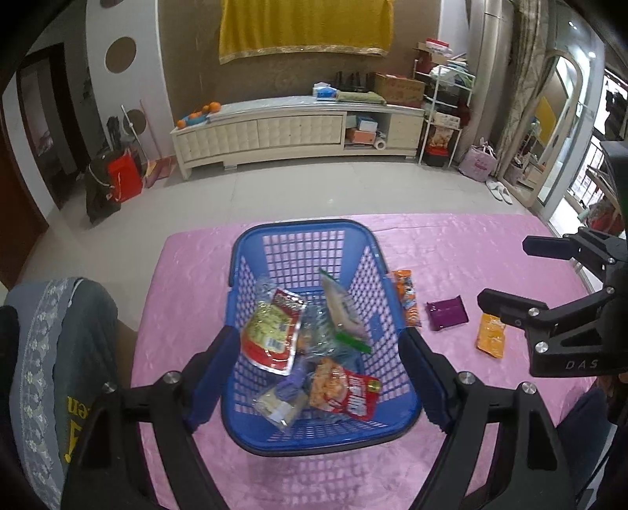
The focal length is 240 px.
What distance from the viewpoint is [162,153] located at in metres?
1.520

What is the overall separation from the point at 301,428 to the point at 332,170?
149.4 centimetres

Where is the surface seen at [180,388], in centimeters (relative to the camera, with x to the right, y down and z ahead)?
(-4.8, 4.4, 6.6)

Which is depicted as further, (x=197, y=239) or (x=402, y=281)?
(x=197, y=239)

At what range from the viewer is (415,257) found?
17.82 inches

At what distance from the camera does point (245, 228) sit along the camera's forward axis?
1.641 feet

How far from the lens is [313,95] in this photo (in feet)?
4.548

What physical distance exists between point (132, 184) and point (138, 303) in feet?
3.441

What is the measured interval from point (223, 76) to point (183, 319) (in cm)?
172.6

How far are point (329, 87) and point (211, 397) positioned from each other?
168.4cm

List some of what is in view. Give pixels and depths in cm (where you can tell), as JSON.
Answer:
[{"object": "red-and-yellow pouch", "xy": [273, 334], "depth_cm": 30.5}, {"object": "basket", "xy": [302, 235], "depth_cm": 32.5}, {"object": "red-and-orange bag", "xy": [345, 390], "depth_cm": 25.1}, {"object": "wall cloth", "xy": [307, 25]}]

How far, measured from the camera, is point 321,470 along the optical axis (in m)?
0.223

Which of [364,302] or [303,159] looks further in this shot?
[303,159]

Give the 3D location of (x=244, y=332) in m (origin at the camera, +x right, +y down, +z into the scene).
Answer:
(-0.086, 0.082, 0.269)

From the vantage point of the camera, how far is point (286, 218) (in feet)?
3.918

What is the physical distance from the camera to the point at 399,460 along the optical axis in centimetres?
22.8

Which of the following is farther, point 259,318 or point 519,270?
point 519,270

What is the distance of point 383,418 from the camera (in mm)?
205
